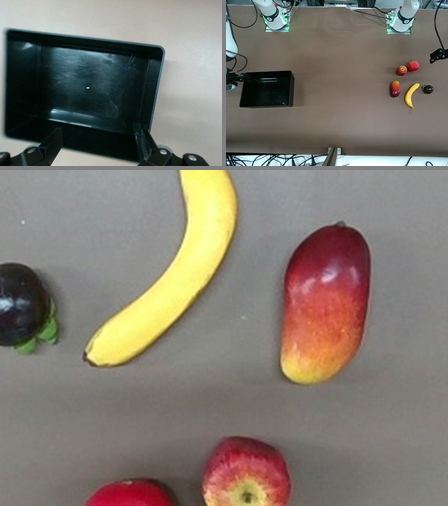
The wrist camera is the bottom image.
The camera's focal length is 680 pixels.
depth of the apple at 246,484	49.5 centimeters
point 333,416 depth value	55.5 centimeters
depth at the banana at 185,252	50.3 centimeters
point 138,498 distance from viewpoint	51.8 centimeters
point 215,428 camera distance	55.6 centimeters
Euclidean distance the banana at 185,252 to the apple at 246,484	17.6 centimeters
